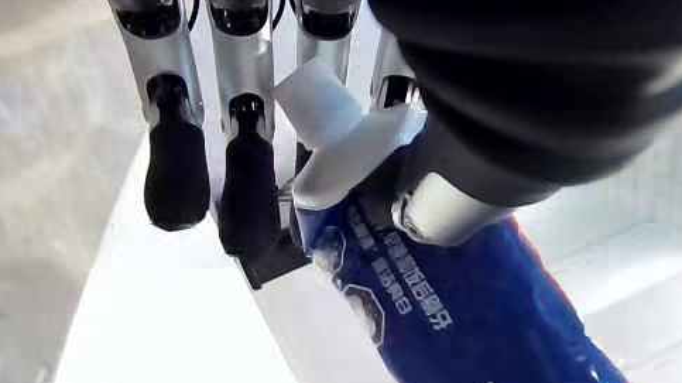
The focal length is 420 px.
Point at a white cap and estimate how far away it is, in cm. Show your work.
Pixel: (322, 109)
Edges: (293, 124), (342, 85)
Apparent size = √((342 − 293)² + (124 − 85)²) = 63 px
Physical size ≈ 1.7 cm
Depth = focal length × physical size / apparent size = 420 × 1.7 / 63 = 11.3 cm
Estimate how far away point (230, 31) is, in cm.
11.0
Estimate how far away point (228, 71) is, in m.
0.12
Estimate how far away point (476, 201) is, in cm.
7.6
